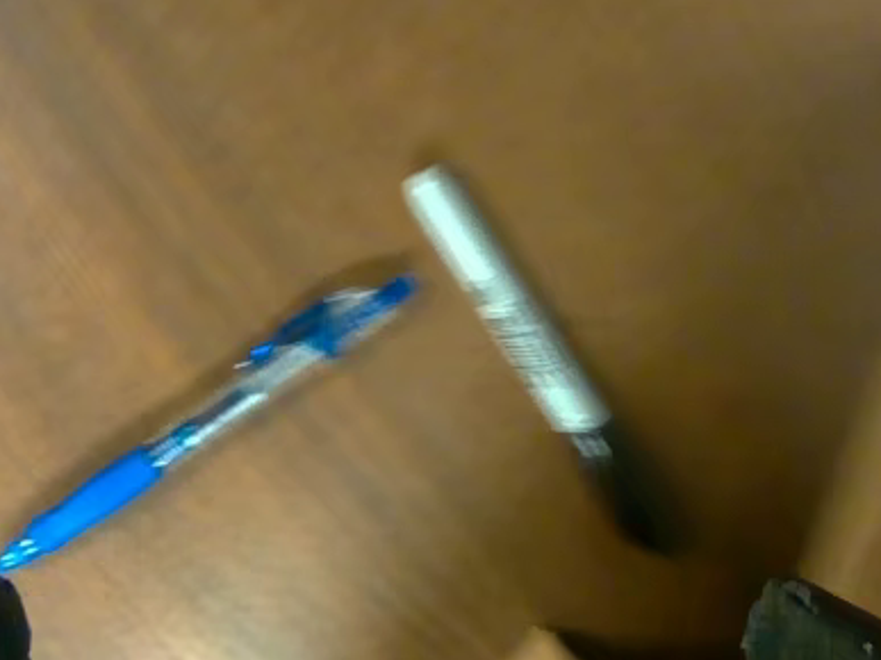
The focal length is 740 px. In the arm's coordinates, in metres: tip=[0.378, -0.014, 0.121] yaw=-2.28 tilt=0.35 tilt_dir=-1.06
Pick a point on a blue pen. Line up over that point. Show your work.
Blue pen: at (353, 312)
Going straight down, the gripper lands at: (341, 411)
Gap right in the image ≈ 0.004 m
Gap up in the image ≈ 0.030 m
Image right, in the arm's axes = (cos(yaw), sin(yaw)) = (cos(-2.28), sin(-2.28)) = (-0.651, -0.759)
Image up, in the arm's axes = (-sin(yaw), cos(yaw)) = (0.759, -0.651)
Move = gap right × image right + gap up × image up = 0.004 × (-0.651, -0.759) + 0.030 × (0.759, -0.651) = (0.020, -0.023) m
Target = tip + move = (0.378, -0.014) + (0.020, -0.023) = (0.398, -0.037) m
Distance to move = √(0.020² + (-0.023)²) = 0.030 m
Lined up to begin with (within 0.02 m)? 0.030 ≥ 0.02, so no
